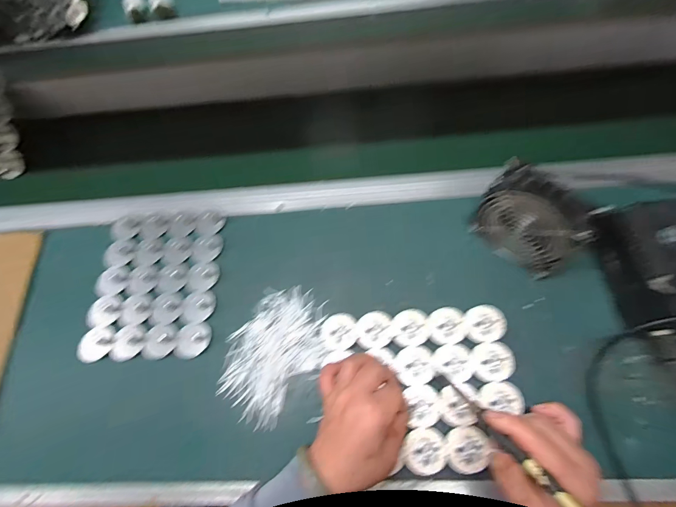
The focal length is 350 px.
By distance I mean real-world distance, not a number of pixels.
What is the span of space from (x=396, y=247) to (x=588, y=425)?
1.059ft

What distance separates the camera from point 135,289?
512 millimetres

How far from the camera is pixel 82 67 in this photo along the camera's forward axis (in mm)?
625

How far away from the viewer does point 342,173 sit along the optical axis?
40.35 inches

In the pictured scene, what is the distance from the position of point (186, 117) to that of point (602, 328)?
854mm

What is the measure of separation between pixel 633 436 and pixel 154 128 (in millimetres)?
924

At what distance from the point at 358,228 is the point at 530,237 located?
9.40 inches

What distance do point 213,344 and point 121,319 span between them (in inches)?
5.56

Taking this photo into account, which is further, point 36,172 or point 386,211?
point 36,172

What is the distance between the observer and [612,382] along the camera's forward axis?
0.407 metres

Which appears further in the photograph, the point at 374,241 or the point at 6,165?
the point at 6,165

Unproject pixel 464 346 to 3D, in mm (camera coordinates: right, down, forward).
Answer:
(154, 114, 429)

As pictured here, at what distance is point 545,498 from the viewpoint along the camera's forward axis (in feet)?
0.938

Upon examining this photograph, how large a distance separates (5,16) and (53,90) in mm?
355

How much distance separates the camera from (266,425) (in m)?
0.428

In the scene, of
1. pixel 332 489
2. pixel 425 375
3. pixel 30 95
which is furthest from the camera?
pixel 30 95

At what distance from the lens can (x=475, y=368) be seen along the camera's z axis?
418 millimetres

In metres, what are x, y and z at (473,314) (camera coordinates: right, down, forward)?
(0.170, 0.077, 0.443)

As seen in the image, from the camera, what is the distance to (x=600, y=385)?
409mm

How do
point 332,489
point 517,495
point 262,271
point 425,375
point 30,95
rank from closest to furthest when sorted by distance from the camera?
point 517,495
point 332,489
point 425,375
point 262,271
point 30,95

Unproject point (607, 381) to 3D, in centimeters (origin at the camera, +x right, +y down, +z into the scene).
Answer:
(31.3, 14.9, 40.9)

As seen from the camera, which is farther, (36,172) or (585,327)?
(36,172)

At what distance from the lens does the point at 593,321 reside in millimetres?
430
